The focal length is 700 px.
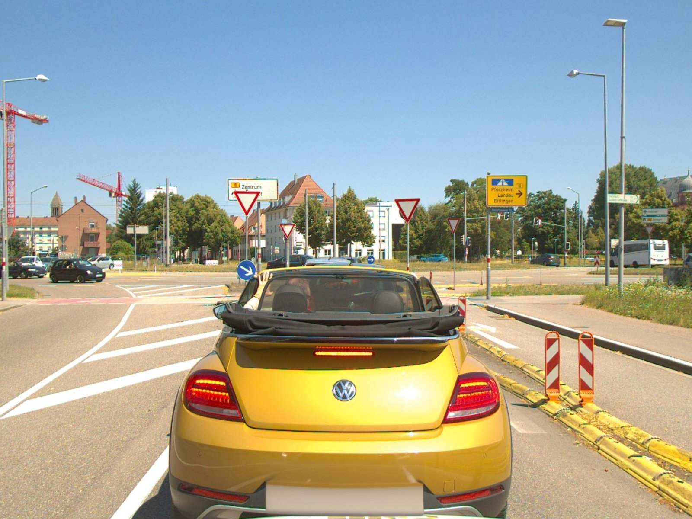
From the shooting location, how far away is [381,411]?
3.23 m

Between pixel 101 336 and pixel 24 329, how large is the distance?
3.19 meters

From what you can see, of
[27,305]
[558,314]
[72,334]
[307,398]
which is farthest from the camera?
[27,305]

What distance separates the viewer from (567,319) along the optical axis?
16.4 metres

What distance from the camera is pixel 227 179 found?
82.1 ft

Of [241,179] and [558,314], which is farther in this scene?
[241,179]

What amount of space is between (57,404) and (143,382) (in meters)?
1.31

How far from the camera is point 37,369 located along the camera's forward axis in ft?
32.9

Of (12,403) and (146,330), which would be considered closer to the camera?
(12,403)

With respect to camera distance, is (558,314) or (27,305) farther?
(27,305)

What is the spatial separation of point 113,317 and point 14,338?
4.46 metres

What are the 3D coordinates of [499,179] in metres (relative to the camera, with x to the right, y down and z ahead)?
(5.65, -2.82, 25.76)

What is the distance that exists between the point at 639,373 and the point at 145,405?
6576 millimetres

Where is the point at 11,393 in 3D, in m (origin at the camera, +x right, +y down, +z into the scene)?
(-3.91, 1.49, 8.19)

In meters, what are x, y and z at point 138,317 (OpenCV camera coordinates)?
(-5.55, 1.47, 18.66)

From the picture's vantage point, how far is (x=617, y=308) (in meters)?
17.8

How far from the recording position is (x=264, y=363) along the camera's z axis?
3.45 metres

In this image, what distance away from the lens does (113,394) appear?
7.93 m

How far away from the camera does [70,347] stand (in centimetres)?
1249

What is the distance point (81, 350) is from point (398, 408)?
10.1 metres

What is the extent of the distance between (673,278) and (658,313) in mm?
9919

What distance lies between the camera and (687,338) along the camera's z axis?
1237cm

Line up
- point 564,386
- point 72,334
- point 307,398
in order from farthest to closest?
point 72,334, point 564,386, point 307,398
